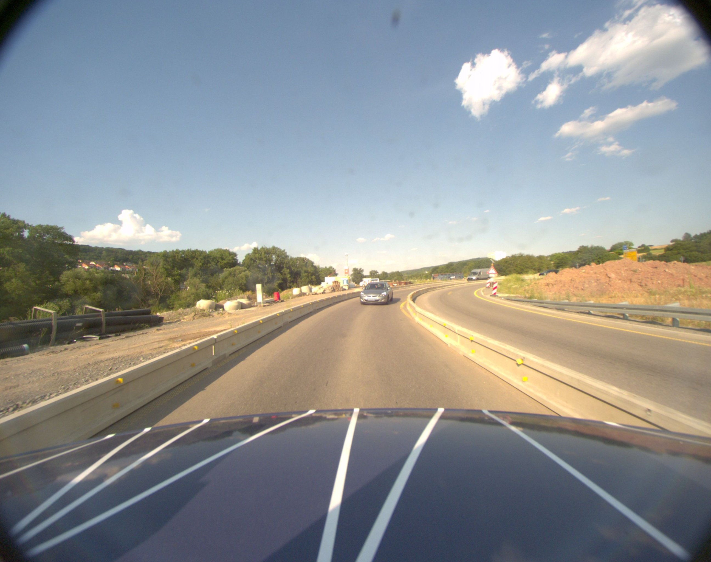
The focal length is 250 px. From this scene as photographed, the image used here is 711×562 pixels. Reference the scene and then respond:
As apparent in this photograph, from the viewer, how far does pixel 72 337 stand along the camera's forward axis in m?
10.3

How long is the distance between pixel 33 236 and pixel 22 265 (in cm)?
1239

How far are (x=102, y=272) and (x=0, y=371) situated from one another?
9862 centimetres

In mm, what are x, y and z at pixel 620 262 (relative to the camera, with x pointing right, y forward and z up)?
(31383, 29722, 2539)

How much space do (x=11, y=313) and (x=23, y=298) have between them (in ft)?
14.8

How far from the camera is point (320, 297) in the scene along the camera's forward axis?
95.4 feet

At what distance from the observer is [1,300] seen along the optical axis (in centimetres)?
6317

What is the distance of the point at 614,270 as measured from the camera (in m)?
28.4

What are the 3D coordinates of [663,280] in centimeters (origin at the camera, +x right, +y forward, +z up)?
(2513, 2043, 23)

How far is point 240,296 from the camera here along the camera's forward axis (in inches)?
902

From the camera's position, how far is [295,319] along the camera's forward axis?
10.1 meters

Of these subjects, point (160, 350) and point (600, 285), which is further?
point (600, 285)

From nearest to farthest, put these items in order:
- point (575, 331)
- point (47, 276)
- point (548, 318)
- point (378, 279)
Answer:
point (575, 331) → point (548, 318) → point (378, 279) → point (47, 276)

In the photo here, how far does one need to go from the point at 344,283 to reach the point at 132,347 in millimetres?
43662

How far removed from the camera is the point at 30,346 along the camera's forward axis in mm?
9299

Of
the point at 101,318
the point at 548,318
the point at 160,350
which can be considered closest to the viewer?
the point at 160,350

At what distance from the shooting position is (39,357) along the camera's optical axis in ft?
28.3

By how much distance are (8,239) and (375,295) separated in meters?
107

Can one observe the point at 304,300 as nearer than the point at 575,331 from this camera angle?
No

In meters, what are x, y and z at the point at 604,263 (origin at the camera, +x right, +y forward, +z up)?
(29.75, 29.95, 2.48)

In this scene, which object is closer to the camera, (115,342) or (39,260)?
(115,342)

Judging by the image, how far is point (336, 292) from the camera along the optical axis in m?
35.6

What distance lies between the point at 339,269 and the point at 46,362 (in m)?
54.1
